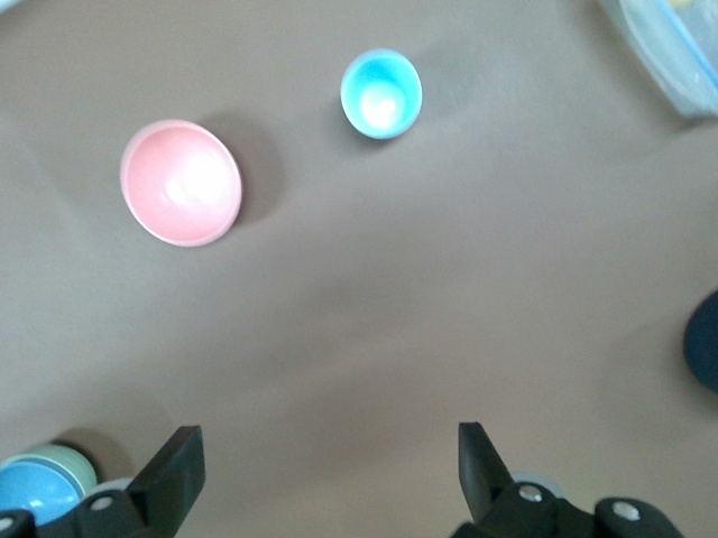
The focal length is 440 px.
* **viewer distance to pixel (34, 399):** 62 centimeters
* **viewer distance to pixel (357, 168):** 51 centimeters
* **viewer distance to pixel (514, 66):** 47 centimeters
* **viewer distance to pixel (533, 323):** 54 centimeters
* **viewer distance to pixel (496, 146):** 49 centimeters
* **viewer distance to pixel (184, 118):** 51 centimeters
